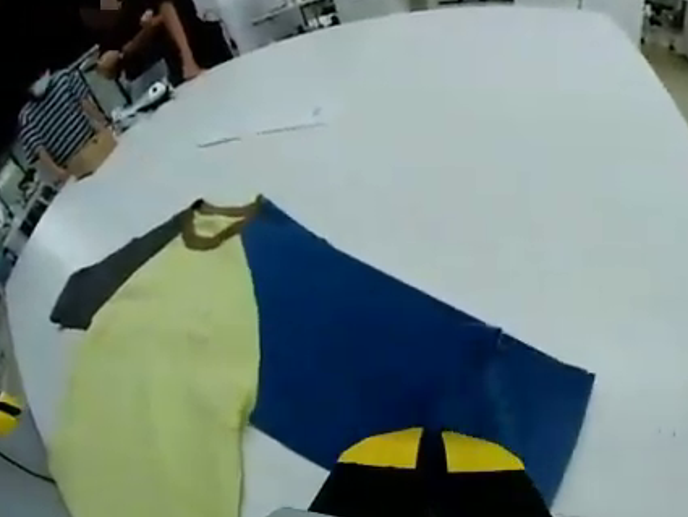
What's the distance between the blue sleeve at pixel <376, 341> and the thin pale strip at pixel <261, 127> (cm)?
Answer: 42 cm
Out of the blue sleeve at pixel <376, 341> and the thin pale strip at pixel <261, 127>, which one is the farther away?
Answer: the thin pale strip
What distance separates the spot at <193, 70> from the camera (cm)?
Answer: 114 cm
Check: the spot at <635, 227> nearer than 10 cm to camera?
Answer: no
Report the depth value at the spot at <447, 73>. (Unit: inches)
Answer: 17 in
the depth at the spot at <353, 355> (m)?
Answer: 0.22 m
